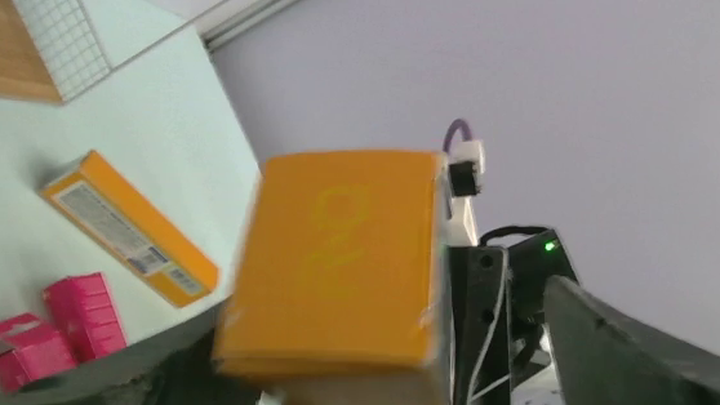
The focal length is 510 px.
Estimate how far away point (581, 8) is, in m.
0.865
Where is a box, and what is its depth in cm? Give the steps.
Pixel: (93, 195)
Endpoints: (67, 172), (201, 297)
Size in pixels = sqrt((201 - 67)**2 + (297 - 172)**2) = 183 px
Real size ~ 18.2 cm
Depth = focal length * real size / size in pixels = 510 * 18.2 / 183 = 50.7 cm
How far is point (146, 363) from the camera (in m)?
0.085
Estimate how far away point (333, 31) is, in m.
0.941
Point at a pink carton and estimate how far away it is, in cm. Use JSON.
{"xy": [79, 301], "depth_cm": 41.4}
